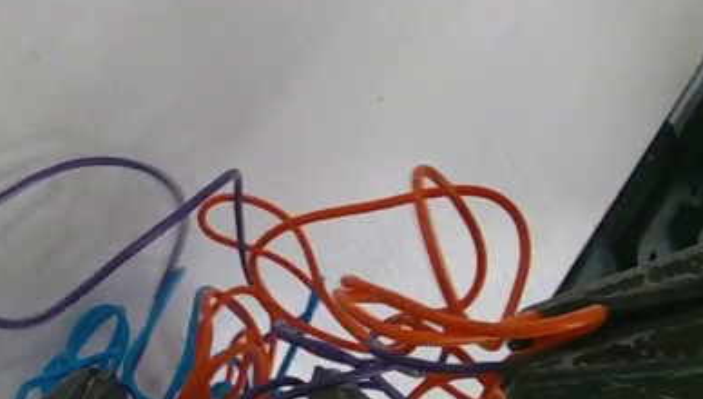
Input: i need the depth for point column 151, row 48
(in cm) Reply in plain English.
Output: Point column 151, row 48 is at a depth of 17.9 cm.
Input: Report the depth difference of point column 568, row 35 with respect to point column 281, row 151. (in cm) Reply in plain English.
Output: With point column 281, row 151 set to zero depth, point column 568, row 35 sits at 8.7 cm.
Input: Point column 33, row 307 is how far from the camera in cm? Reply in plain English.
Output: Relative to the camera, point column 33, row 307 sits at a depth of 16.3 cm.
